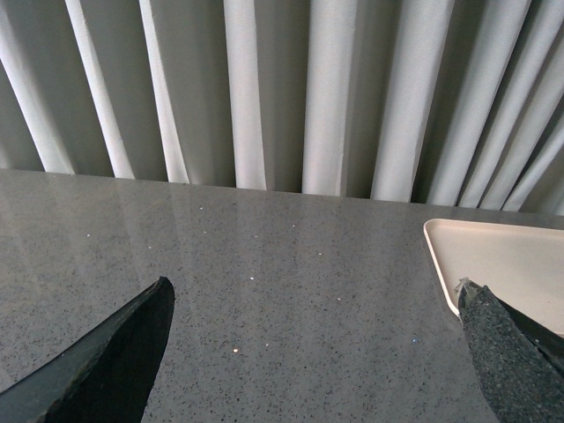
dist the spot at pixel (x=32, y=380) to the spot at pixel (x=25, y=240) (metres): 0.586
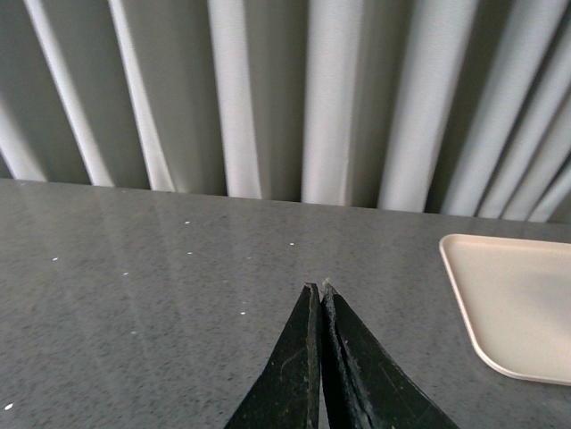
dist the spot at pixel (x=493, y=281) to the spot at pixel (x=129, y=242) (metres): 0.497
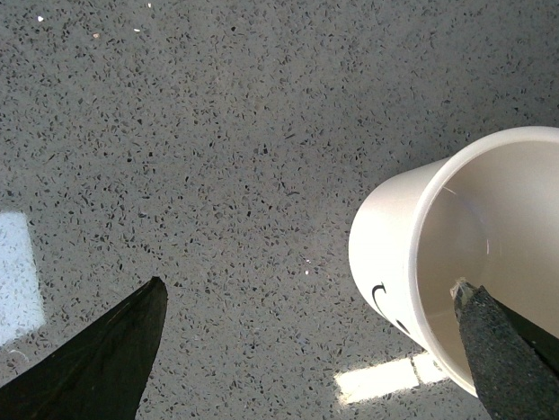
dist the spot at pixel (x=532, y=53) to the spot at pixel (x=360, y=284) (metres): 0.174
